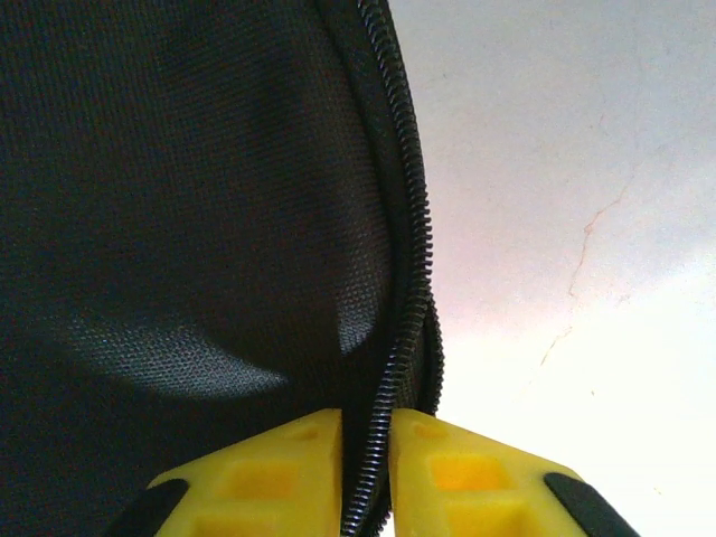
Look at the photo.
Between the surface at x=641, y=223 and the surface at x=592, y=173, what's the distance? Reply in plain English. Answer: The distance is about 3.7 centimetres.
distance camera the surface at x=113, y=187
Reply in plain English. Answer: Around 12.5 centimetres.
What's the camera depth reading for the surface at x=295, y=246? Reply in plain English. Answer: It's about 11.7 centimetres away.
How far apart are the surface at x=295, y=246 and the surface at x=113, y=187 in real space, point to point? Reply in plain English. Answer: Around 5.7 centimetres, point to point.
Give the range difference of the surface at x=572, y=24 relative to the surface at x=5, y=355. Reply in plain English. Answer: My estimate is 5.0 centimetres.
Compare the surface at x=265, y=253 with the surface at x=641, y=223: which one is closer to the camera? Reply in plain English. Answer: The surface at x=265, y=253 is closer to the camera.
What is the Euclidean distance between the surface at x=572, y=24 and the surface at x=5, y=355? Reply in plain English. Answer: They're about 23.3 centimetres apart.
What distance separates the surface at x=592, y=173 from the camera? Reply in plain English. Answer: I'd say 18.9 centimetres.
